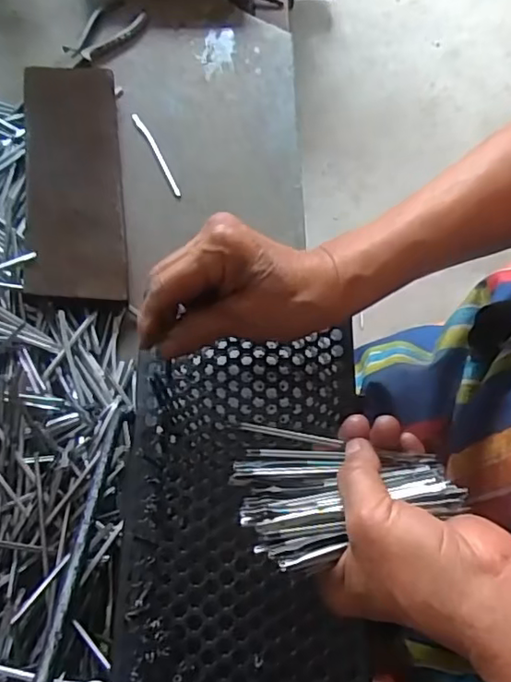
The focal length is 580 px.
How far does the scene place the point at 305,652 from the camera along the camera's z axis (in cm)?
32.9

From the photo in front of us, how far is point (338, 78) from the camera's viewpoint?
4.127 ft

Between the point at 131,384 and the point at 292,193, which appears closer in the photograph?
the point at 131,384

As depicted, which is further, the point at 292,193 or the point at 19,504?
the point at 292,193

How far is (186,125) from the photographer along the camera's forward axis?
57.5cm

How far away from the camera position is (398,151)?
1.208 m

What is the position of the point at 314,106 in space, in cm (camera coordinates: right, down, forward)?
(12.3, -49.0, 121.3)

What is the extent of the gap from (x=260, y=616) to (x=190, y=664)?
0.152ft

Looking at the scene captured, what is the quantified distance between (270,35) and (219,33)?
0.055 metres

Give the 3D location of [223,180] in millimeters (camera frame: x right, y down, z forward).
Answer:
(-30, -152, 551)

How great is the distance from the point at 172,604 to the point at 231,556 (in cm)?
4.3

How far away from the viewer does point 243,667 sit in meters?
0.326

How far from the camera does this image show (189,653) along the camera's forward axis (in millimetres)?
327

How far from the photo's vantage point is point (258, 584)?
1.123ft

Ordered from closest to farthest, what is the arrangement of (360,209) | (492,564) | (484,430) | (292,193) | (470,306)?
(492,564) → (484,430) → (470,306) → (292,193) → (360,209)

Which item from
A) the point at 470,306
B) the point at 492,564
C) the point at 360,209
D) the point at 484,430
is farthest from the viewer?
the point at 360,209

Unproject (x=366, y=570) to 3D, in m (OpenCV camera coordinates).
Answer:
(0.052, 0.107, 0.270)

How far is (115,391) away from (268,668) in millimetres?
231

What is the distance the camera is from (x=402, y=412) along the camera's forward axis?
1.421ft

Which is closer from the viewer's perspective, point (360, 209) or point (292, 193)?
point (292, 193)

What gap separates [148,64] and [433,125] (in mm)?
828

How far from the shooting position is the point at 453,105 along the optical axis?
1266mm

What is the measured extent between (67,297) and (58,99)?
0.215 meters
